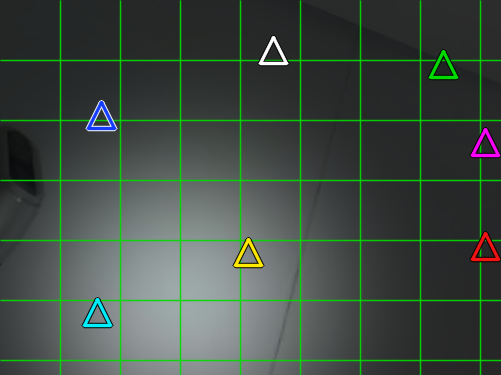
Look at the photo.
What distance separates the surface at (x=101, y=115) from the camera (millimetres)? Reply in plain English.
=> Its depth is about 954 mm.
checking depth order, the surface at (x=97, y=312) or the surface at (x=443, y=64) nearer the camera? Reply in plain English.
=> The surface at (x=97, y=312) sits closer.
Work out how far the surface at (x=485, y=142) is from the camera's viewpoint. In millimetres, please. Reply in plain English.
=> 1144 mm.
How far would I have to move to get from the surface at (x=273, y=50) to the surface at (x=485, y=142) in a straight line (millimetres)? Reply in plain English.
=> Around 264 mm, point to point.
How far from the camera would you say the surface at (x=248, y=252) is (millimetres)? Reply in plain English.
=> About 1025 mm from the camera.
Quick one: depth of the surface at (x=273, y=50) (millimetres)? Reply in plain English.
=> About 1029 mm.
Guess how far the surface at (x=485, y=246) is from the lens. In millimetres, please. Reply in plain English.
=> I'd estimate 1149 mm.
